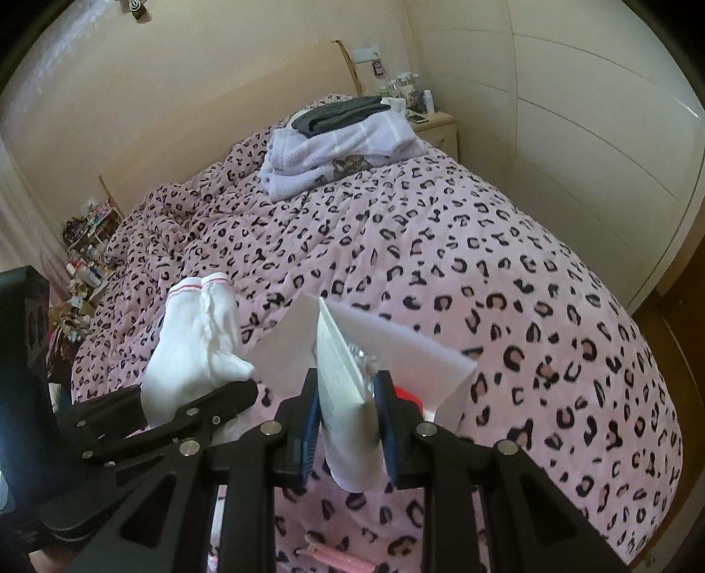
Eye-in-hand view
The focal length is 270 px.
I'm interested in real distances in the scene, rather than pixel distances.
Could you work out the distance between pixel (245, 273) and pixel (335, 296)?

Roughly 26.6 centimetres.

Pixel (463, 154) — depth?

Roughly 131.2 centimetres.

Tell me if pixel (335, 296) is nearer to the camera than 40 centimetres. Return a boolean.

False

